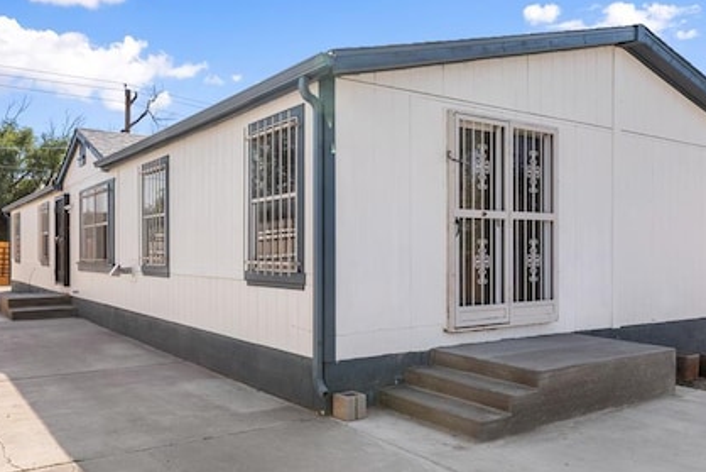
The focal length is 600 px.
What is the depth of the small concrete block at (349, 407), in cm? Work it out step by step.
Opposite edges: (331, 406), (367, 406)
Actual size ~ 28.2 cm
Size in the image = 367 - 331 = 36 px
Depth = focal length * actual size / size in the image = 600 * 28.2 / 36 = 470.0 cm
